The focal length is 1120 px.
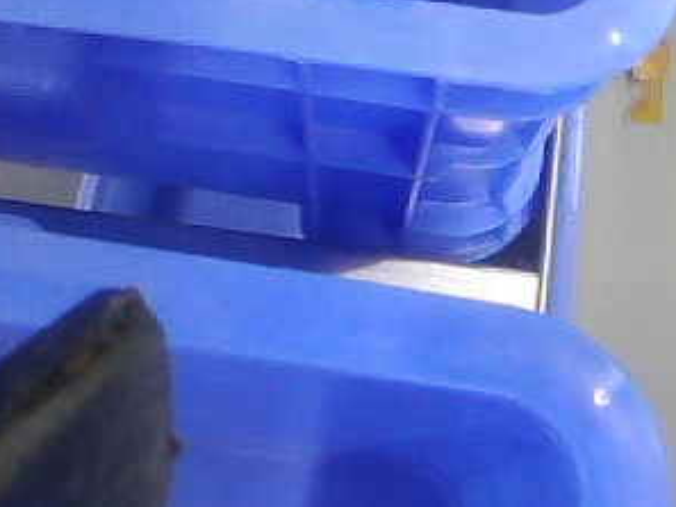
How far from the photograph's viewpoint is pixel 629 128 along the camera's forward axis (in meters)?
1.20

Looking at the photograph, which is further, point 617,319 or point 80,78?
point 617,319

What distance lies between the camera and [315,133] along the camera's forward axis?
0.879ft

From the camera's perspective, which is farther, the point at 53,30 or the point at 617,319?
the point at 617,319

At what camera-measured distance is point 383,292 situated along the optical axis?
19.6 cm

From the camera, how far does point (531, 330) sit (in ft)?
0.63

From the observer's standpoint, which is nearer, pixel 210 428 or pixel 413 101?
pixel 413 101

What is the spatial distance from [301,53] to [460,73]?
29 millimetres

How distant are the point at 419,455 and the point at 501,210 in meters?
0.07

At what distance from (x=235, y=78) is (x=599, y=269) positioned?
3.242 ft

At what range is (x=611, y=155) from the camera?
1.20 meters

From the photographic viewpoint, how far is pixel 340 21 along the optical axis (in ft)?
0.68

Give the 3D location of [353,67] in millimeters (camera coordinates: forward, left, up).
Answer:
(206, -3, 34)

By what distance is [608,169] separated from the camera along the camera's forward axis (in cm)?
119.4

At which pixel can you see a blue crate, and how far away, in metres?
[599, 394], 0.189 metres

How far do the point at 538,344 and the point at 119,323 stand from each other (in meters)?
0.11

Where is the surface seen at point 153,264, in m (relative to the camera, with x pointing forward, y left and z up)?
(0.200, 0.031, -0.002)

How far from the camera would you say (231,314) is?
19.8 centimetres
